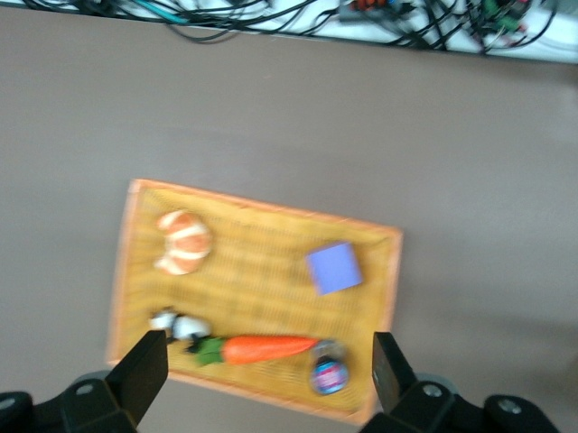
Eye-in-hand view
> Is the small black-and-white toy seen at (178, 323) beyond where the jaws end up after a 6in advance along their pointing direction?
yes
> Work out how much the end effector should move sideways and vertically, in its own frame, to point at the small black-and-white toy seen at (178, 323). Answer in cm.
left: 16.8, down: 13.2
